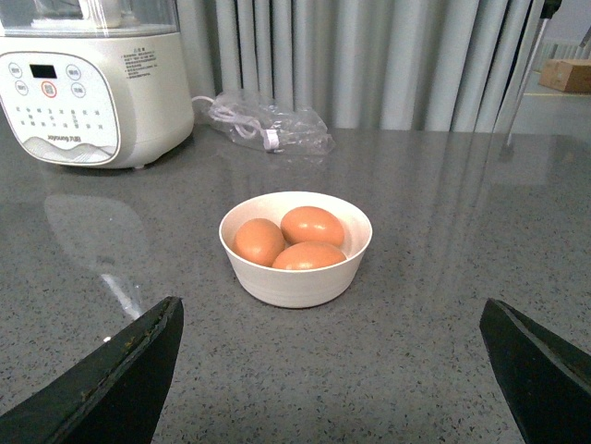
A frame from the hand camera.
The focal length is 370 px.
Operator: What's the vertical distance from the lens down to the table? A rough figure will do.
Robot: 8 inches
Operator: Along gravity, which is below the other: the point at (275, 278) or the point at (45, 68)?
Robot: The point at (275, 278)
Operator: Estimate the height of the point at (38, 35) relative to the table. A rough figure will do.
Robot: 7 inches
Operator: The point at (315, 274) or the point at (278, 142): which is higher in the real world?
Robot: The point at (315, 274)
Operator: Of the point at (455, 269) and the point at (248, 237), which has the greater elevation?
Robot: The point at (248, 237)
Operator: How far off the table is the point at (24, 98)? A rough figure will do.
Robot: 4 inches
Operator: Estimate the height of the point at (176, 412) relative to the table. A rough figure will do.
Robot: 0 inches
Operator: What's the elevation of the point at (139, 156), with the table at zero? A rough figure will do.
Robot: 1 inch
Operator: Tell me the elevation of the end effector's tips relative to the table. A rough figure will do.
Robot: 5 inches
